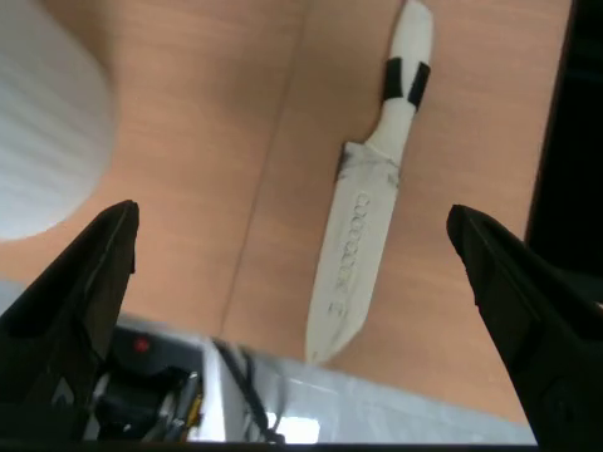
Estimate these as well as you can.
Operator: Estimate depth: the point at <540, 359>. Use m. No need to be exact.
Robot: ~0.09 m.
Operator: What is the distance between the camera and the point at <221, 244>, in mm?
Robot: ~306 mm.
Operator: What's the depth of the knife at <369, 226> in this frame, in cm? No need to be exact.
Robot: ~30 cm.
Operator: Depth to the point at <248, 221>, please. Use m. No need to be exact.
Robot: ~0.31 m.
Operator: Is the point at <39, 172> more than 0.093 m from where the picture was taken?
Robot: Yep.
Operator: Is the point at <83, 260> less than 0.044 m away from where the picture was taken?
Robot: Nope.
